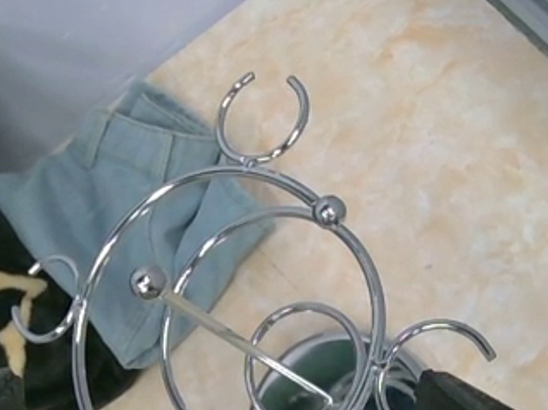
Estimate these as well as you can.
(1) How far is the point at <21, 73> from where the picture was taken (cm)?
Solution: 65.3 centimetres.
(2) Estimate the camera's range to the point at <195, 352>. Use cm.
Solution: 55.6 centimetres.
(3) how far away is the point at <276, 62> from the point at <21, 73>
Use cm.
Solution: 24.3 centimetres.
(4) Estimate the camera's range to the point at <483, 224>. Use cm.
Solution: 51.7 centimetres.
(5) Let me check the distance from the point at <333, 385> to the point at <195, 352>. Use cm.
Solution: 13.2 centimetres.
